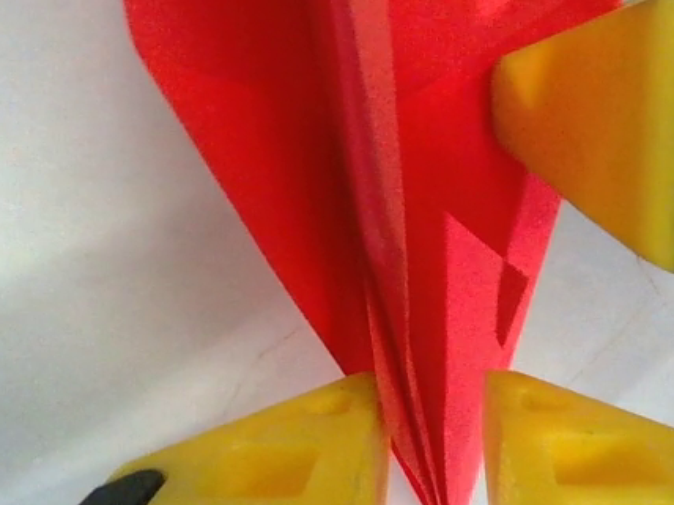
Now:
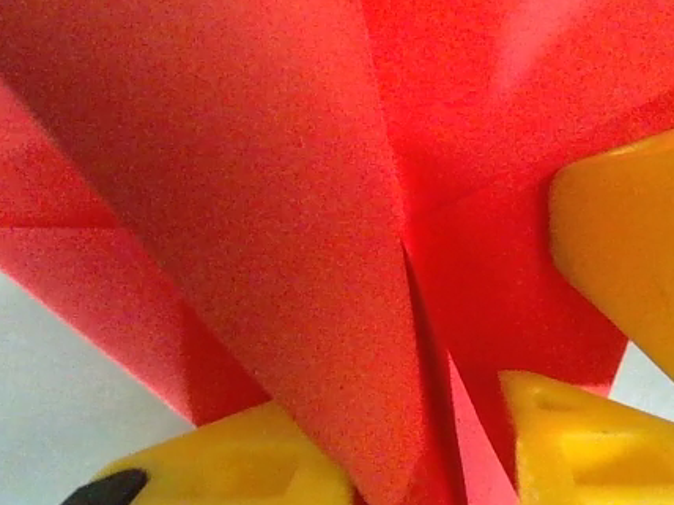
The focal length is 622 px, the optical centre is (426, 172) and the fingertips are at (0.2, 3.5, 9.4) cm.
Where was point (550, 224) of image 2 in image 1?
[493, 104]
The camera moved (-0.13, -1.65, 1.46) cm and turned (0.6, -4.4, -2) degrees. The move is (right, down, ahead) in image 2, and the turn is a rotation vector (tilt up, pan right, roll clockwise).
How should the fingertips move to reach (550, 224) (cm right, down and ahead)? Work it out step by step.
Same point in image 1: (493, 104)
Lens distortion: small
Without the rotation = (493, 104) rotated by (-0.6, 4.4, 2) degrees = (544, 113)
Parallax in y = 113 − 224 = -111 px
Pixels from centre = 113 − 172 = -59 px
Depth = (focal length × move down − pixels from centre × move ahead) ÷ parallax = (622 × (-1.65) − (-59) × 1.46) ÷ (-111) = (-1026.3 − (-86.14)) ÷ (-111) = -940.16 ÷ (-111) = 8.5 cm
Right of the camera = (x − centre x) × depth ÷ focal length = (550 − 426) × 8.5 ÷ 622 = 1.7 cm
Down from the camera = (y − centre y) × depth ÷ focal length = (224 − 172) × 8.5 ÷ 622 = 0.7 cm
From the fingertips = (right, down, depth) − fingertips = (1.7, 0.7, 8.5) − (0.2, 3.5, 9.4) = (1.5, -2.8, -0.9) cm
Would closing now pinch that exact spot? no
